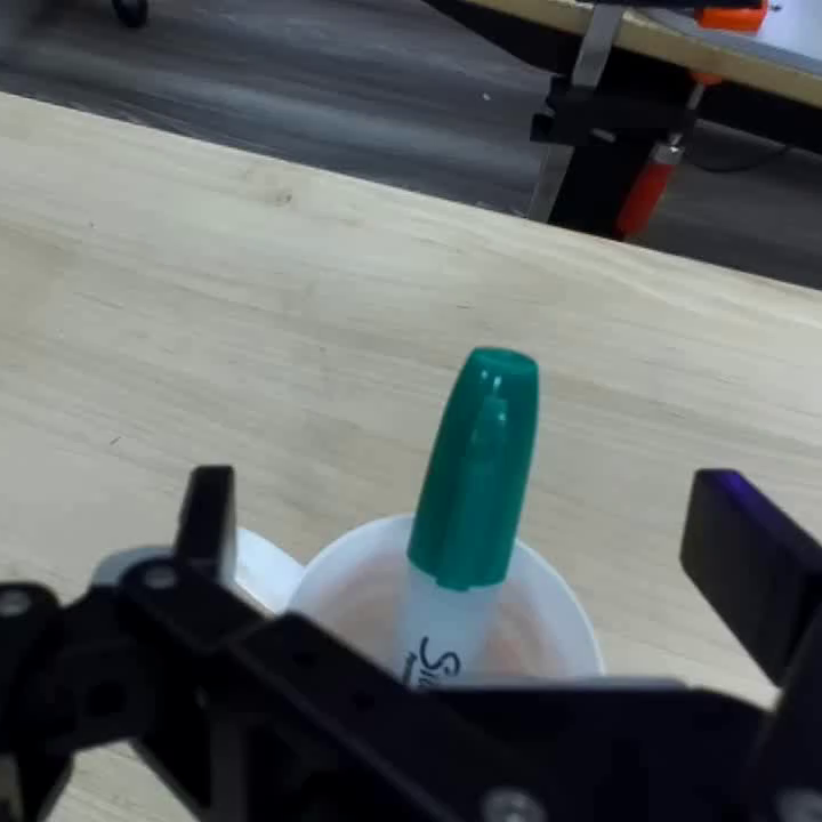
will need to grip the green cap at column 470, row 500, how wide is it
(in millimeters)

20 mm wide.

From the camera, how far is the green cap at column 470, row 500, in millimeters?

About 168 mm.

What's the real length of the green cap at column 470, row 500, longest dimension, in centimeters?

It's about 5.1 cm long.

